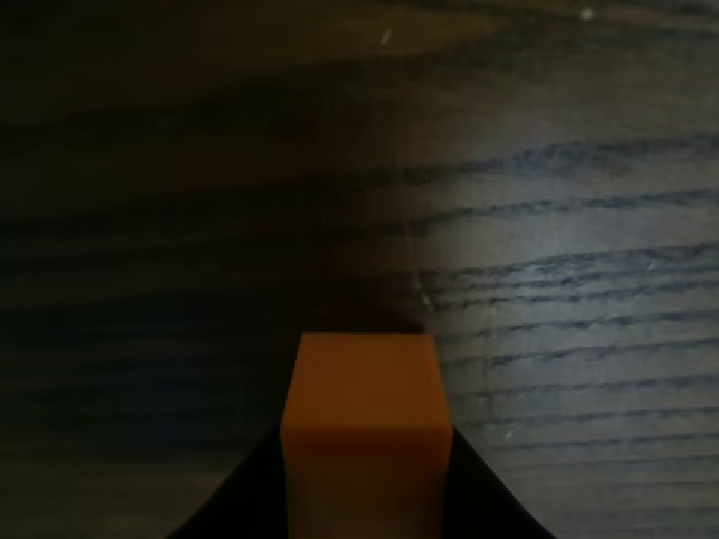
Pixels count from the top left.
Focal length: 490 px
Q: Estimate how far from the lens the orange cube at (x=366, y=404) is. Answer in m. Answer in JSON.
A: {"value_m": 0.078}
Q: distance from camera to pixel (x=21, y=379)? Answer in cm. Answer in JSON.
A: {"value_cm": 9.5}
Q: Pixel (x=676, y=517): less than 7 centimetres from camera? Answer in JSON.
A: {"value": false}
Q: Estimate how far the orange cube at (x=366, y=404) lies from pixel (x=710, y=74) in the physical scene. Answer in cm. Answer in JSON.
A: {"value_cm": 8.1}
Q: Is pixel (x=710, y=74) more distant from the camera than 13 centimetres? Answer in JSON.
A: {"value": false}
